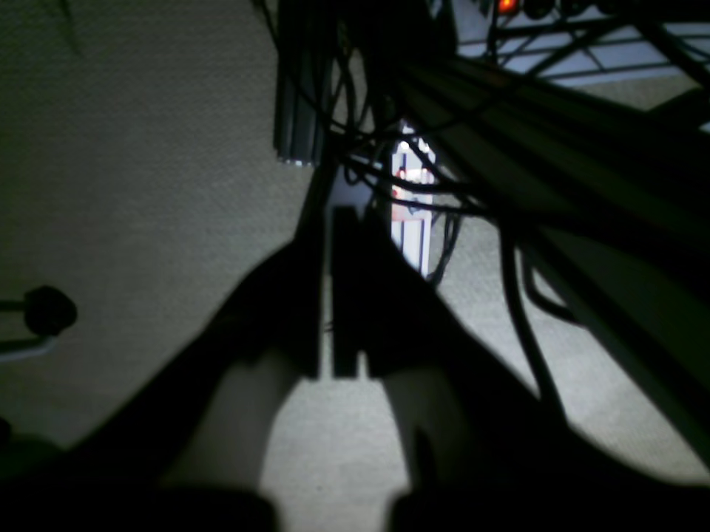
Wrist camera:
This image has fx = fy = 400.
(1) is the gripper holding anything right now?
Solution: No object is visibly held; the dark shape at the bottom centre is too shadowed to show anything in its grip.
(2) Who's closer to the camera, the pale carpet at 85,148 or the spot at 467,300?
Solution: the pale carpet at 85,148
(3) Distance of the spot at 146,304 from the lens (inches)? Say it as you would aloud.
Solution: twenty-nine inches
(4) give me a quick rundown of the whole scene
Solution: It's a dim view of a greyish-beige, carpet-like floor, with a dark gripper-like shape coming up from the bottom. Black cables run across the upper middle and right, next to long dark bars and a brightly lit strip with printing on it. A small orange-red light glows near the top right, and a dark round knob-like thing sits at the left edge.
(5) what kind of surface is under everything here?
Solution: Greyish-beige carpet-like floor
